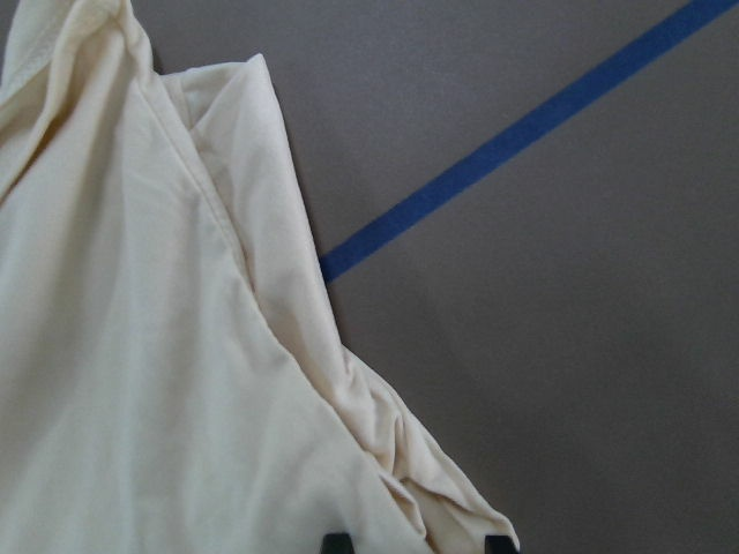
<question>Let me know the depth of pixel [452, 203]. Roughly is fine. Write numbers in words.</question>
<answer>nineteen centimetres</answer>
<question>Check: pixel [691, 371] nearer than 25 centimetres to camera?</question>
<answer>yes</answer>
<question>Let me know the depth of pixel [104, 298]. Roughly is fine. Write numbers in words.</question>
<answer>twenty-one centimetres</answer>
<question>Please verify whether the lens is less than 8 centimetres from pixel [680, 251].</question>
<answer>no</answer>
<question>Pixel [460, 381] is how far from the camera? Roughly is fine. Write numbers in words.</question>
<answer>nineteen centimetres</answer>
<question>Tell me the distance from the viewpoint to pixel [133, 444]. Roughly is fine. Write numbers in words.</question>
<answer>nineteen centimetres</answer>
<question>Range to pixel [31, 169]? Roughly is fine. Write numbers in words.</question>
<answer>twenty-one centimetres</answer>
